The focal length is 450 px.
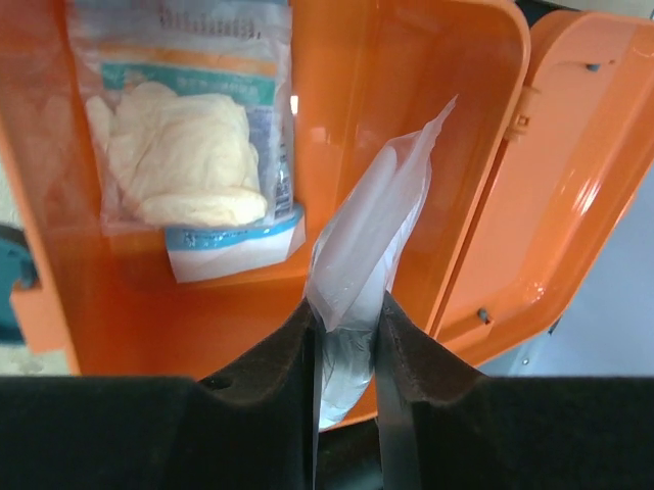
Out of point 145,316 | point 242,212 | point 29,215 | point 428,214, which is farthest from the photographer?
point 145,316

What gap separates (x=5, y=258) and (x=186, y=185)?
0.106m

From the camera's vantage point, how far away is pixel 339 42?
248 mm

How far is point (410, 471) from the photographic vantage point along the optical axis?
2.53 inches

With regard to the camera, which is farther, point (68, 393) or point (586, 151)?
point (586, 151)

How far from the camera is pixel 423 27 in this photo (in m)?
0.201

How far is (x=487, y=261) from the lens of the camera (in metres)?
0.279

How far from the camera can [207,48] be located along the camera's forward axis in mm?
217

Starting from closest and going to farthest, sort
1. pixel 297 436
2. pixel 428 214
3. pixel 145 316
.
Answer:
pixel 297 436
pixel 428 214
pixel 145 316

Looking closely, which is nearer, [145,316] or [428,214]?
[428,214]

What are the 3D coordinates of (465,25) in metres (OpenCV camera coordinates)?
(0.053, -0.085, 0.168)

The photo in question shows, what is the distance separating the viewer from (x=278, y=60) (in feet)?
0.742

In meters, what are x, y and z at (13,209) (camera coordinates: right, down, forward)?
(-0.168, -0.019, 0.246)

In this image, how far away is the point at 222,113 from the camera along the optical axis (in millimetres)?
232

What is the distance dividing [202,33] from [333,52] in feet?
0.239

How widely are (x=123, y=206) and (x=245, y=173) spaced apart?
68 millimetres

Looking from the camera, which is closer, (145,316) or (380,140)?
(380,140)

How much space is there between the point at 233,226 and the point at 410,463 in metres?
0.216

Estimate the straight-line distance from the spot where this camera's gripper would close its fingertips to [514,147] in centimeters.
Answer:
9.1

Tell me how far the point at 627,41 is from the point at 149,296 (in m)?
0.302

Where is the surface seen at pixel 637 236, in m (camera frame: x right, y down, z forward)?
(0.286, -0.008, 0.390)

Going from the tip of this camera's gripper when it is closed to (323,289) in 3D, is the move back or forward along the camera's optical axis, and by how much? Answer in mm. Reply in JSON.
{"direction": "back", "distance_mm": 23}

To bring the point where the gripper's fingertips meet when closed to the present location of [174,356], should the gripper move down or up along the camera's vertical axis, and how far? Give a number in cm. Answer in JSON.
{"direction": "down", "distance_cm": 4.8}

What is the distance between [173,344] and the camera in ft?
0.887

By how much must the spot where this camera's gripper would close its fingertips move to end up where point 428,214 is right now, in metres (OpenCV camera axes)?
(0.042, -0.032, 0.061)

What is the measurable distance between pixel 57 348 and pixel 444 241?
6.09 inches

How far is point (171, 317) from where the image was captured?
286 mm
